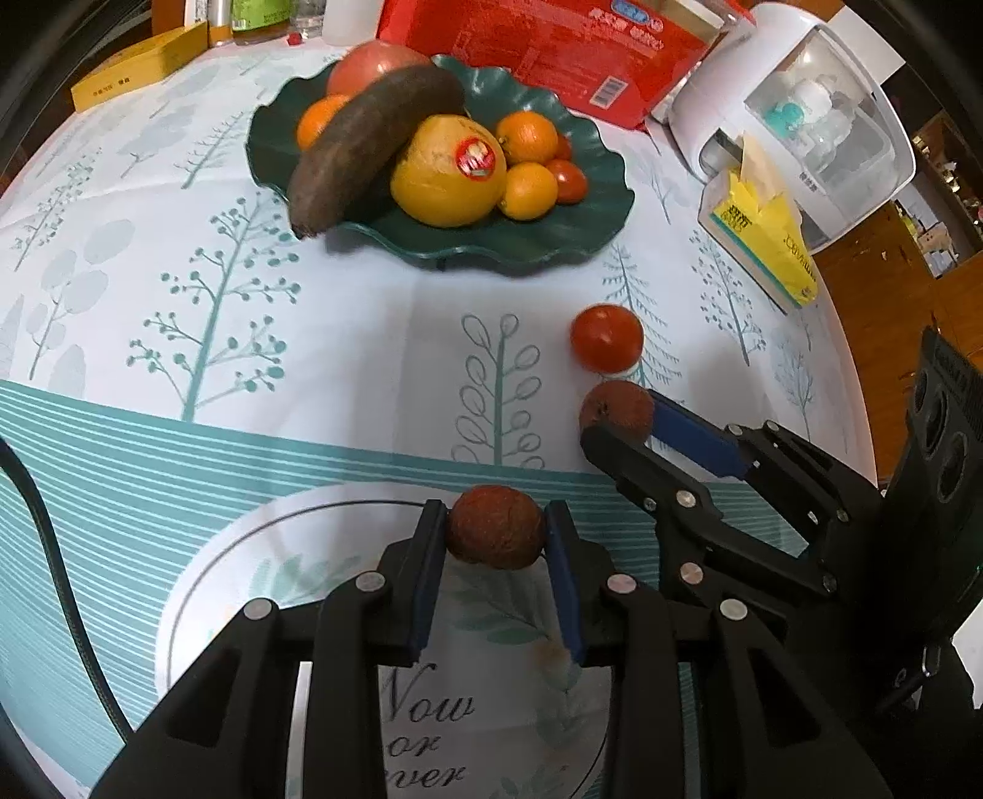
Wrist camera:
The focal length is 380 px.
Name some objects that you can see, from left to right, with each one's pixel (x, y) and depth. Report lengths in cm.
small orange citrus fruit: [314, 120]; 13.1 cm
brown elongated root vegetable: [363, 136]; 11.1 cm
yellow round fruit: [451, 173]; 13.1 cm
small orange citrus fruit: [523, 136]; 17.3 cm
yellow round fruit: [531, 190]; 16.6 cm
red tomato: [572, 182]; 18.8 cm
green scalloped plate: [579, 231]; 18.8 cm
red tomato: [606, 338]; 15.6 cm
yellow tissue pack: [751, 213]; 23.4 cm

